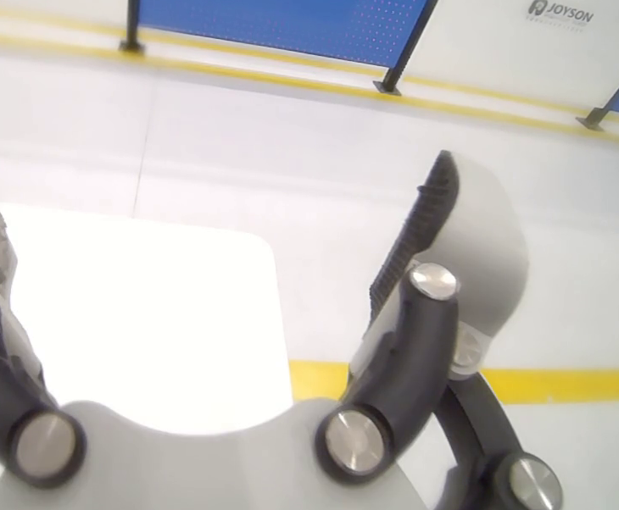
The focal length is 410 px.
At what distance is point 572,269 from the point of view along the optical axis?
1.784 metres

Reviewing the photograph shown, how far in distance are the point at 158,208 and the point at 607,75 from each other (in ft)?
9.390

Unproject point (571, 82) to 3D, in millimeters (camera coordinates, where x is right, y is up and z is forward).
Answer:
(1591, 1045, 2627)

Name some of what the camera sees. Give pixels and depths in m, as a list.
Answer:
- floor [222, 119]: 1.620 m

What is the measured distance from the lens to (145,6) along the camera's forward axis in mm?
1655

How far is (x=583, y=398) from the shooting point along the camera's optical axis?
1.444 meters

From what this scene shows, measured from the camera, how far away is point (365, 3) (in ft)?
6.304

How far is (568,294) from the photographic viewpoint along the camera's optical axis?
1689 mm

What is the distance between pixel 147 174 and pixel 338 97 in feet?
3.652

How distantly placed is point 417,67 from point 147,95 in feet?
5.096

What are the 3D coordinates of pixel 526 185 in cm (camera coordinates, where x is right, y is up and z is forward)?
(98.4, 33.0, 205.9)

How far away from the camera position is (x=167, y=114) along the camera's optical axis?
1.527 m

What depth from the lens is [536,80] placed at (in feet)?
8.380

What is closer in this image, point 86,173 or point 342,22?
point 86,173

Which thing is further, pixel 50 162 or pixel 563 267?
pixel 563 267

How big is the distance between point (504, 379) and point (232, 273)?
3.809 feet

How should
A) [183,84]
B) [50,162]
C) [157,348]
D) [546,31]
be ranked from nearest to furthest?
[157,348] → [50,162] → [183,84] → [546,31]

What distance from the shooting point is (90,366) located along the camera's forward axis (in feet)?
1.135
